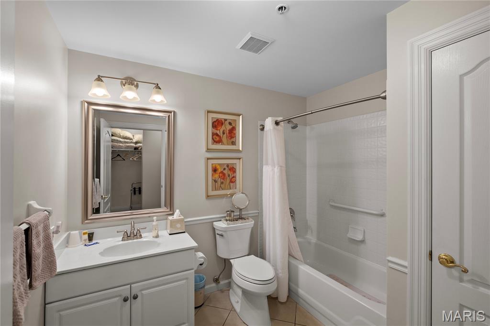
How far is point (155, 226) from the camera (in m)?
1.889
